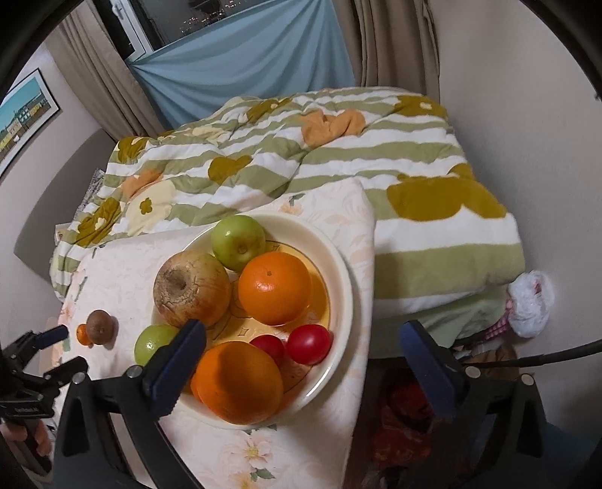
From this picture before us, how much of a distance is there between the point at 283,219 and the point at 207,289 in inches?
3.72

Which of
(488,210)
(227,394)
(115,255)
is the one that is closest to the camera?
(227,394)

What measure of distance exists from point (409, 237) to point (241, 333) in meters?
0.282

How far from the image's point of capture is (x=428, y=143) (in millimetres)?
511

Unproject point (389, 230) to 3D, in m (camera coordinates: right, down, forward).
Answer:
(0.143, -0.043, 0.355)

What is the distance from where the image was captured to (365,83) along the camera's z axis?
0.920 metres

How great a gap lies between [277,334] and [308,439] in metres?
0.093

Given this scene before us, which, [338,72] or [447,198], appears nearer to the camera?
[447,198]

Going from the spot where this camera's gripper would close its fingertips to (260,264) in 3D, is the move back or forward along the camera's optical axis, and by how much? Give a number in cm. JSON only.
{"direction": "forward", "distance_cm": 4.2}

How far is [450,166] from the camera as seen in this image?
1.457 feet

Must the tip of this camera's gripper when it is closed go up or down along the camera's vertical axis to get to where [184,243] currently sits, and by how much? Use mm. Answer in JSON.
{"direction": "up", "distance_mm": 55}

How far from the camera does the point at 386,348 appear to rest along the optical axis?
0.482 metres

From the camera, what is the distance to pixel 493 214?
0.892 ft

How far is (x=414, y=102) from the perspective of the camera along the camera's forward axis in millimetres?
659

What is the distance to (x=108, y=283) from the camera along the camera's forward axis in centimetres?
30.5

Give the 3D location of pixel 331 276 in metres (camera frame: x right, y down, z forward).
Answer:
(0.024, 0.015, 0.184)

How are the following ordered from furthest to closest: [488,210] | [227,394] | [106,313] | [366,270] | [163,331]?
[488,210] > [106,313] > [366,270] > [163,331] > [227,394]

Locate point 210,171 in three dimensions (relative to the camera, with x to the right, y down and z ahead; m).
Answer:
(-0.288, -0.269, 0.654)

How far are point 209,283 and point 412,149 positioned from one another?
0.596 m

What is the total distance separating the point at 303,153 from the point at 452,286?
1.763ft

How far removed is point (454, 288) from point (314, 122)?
62.9cm

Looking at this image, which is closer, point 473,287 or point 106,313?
point 106,313

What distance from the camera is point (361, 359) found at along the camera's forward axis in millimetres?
155

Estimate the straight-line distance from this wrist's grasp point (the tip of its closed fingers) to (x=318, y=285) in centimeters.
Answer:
7.2

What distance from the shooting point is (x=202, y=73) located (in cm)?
99.4

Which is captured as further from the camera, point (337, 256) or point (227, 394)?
point (337, 256)

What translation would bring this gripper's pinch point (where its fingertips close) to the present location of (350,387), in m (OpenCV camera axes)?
(0.034, 0.057, 0.016)
